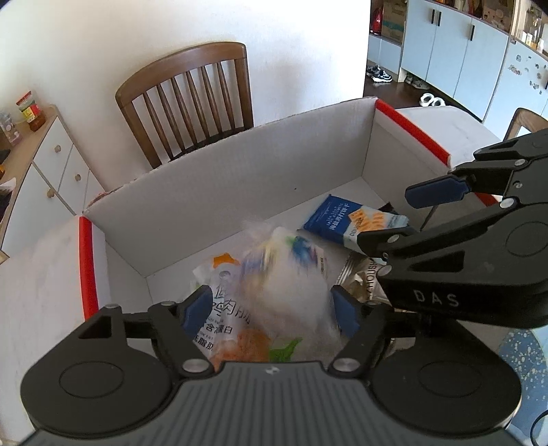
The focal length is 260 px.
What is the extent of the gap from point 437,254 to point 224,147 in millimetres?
154

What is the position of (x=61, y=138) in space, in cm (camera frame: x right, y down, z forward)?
(-69.0, -29.9, 59.5)

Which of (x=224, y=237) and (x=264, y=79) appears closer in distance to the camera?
(x=224, y=237)

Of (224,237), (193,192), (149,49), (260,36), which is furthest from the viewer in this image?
(260,36)

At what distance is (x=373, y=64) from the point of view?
2142mm

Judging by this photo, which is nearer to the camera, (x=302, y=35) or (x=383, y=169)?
(x=383, y=169)

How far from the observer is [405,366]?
0.053 metres

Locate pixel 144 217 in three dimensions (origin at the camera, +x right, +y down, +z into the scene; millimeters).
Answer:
(-99, -9, 185)

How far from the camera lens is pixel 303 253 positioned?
0.456 feet

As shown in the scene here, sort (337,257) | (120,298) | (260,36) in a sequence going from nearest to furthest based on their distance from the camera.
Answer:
(120,298) < (337,257) < (260,36)

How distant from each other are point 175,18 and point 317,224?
31.80 inches

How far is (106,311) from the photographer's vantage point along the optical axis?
8.3 cm

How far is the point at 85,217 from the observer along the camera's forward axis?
154mm

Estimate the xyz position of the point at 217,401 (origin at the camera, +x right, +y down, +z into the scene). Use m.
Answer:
(-0.012, 0.037, 0.046)

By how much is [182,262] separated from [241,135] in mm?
139

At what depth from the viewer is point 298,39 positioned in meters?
0.778

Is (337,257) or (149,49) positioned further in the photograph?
(149,49)

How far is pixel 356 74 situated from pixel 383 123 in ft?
3.433

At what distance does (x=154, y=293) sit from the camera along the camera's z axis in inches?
8.97

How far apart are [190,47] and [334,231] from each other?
78.3 cm

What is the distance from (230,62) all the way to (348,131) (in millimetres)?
724

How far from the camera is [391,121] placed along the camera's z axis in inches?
7.88

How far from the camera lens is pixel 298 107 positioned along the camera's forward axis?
104.0cm
